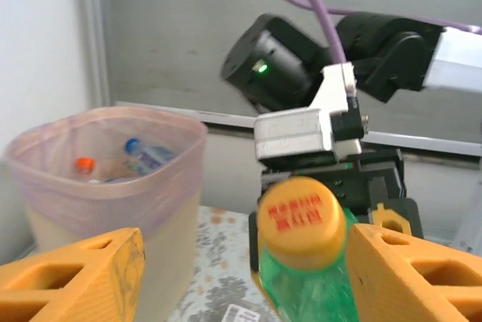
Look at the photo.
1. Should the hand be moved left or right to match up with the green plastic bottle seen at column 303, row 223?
That's right.
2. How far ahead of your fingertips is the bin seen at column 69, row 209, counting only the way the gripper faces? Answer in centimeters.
24.6 centimeters.
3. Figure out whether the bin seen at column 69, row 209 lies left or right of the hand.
I'm going with left.
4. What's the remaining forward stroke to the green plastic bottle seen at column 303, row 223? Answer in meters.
Roughly 0.016 meters.
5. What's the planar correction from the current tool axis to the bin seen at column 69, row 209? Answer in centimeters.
The gripper should go 21.1 centimeters left and 20.1 centimeters down.
